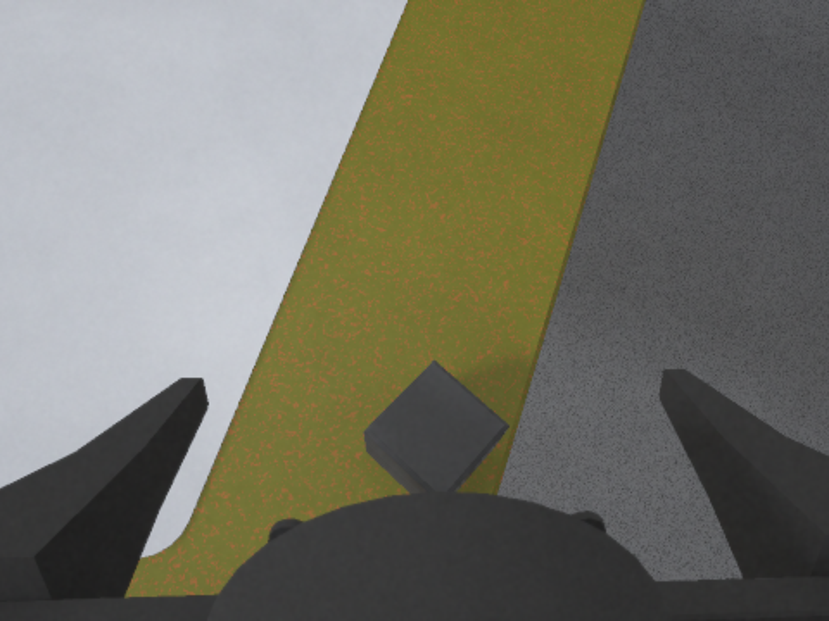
[INFO] the block side-to-side offset relative to the gripper (mm; use signs: + is right): -1
[INFO] approach-axis distance from fingertips to the block (mm): 21
[INFO] pixel (330, 178) forward offset from fingertips along the gripper's pointing direction (mm): 122
[INFO] left or right from the gripper to pixel (330, 178): left
[INFO] pixel (297, 111) separation from fingertips (mm): 163
[INFO] Cam view up-or-down from the tool axis for the block: down
